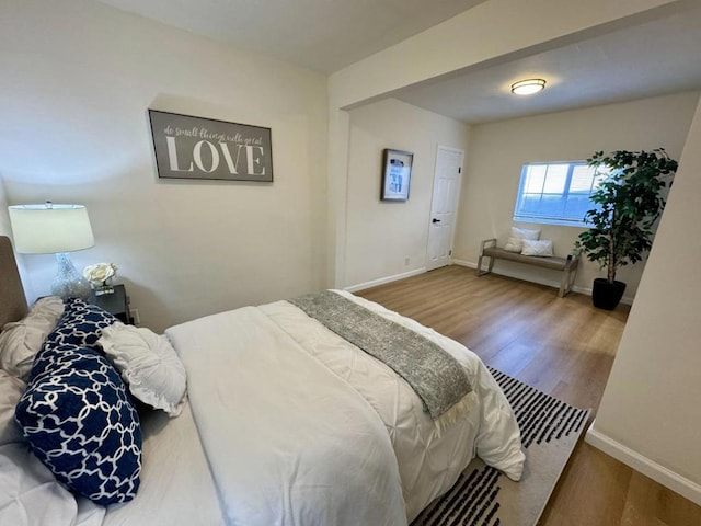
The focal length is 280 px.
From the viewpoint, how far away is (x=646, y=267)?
1.32m

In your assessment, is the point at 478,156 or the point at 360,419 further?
the point at 478,156

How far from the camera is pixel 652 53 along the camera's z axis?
2221mm

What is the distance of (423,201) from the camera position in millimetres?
4363

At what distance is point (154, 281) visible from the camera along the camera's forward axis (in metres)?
2.33

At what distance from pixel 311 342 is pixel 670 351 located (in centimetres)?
171

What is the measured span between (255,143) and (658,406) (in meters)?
3.23

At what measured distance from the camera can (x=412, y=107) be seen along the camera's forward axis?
377 centimetres

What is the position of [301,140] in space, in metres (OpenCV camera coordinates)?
(-0.50, -1.25, 2.87)

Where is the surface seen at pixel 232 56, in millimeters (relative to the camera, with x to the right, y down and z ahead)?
(-984, -1725, 2334)

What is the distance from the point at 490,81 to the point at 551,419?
9.98 ft

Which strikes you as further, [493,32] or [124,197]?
[124,197]

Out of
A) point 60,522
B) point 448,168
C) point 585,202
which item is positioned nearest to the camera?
point 60,522

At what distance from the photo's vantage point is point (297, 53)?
7.96ft

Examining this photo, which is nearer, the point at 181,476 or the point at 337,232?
the point at 181,476

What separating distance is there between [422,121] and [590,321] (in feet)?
10.6

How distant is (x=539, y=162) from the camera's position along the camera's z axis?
13.5 ft

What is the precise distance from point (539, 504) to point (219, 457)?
1.43m

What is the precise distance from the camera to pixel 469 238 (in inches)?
200

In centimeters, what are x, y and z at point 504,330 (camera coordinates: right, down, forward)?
(157, 69, 286)

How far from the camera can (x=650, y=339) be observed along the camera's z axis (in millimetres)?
1370

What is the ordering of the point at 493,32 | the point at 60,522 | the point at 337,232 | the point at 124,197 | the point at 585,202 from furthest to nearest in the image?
the point at 585,202
the point at 337,232
the point at 124,197
the point at 493,32
the point at 60,522

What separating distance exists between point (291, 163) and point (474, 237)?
3601 mm
